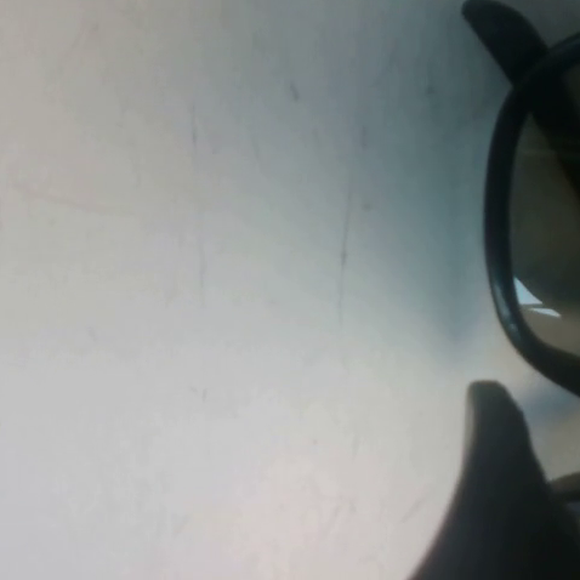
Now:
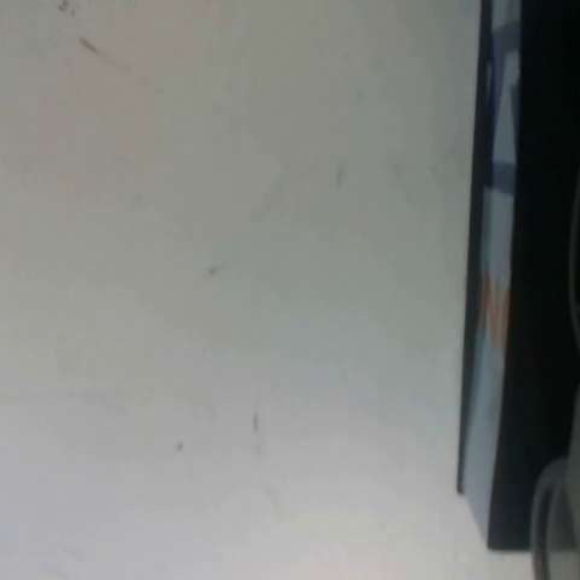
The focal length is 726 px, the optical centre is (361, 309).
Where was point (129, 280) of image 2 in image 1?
out of view
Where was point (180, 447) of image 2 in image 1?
out of view
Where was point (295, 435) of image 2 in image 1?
out of view
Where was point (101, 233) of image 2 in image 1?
out of view
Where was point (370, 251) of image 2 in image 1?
out of view
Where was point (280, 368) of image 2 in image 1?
out of view
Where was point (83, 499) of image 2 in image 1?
out of view
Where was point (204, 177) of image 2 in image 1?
out of view
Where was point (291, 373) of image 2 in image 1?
out of view
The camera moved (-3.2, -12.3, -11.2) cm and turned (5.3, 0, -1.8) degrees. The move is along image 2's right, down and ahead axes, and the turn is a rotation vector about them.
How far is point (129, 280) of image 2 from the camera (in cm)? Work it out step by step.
Same point in image 1: out of view, so can't triangulate
Estimated depth ≈ 21.2 cm
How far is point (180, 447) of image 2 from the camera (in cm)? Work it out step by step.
Same point in image 1: out of view, so can't triangulate
Estimated depth ≈ 22.0 cm
